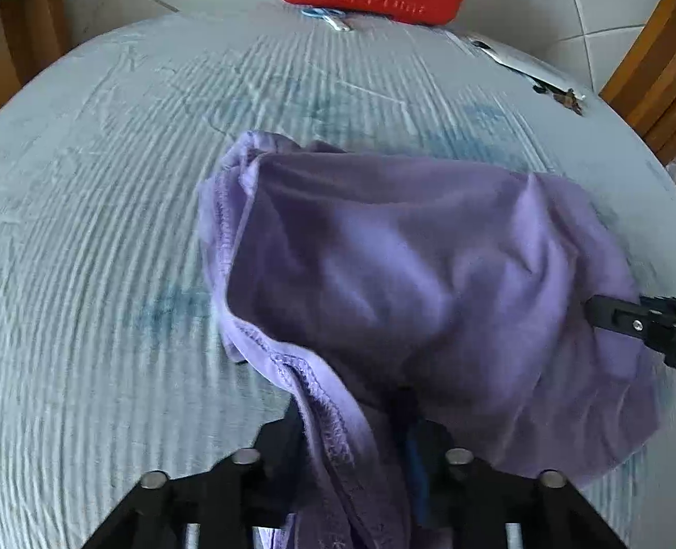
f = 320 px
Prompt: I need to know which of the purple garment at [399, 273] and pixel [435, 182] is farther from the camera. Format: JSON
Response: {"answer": "pixel [435, 182]"}

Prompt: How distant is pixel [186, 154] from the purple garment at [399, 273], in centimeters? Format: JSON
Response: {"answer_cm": 18.7}

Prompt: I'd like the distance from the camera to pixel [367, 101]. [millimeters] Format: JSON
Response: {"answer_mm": 272}

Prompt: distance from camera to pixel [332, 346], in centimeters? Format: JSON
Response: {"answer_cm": 12.5}

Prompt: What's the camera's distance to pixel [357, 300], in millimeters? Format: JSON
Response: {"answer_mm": 136}

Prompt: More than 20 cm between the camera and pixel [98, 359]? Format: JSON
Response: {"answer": false}

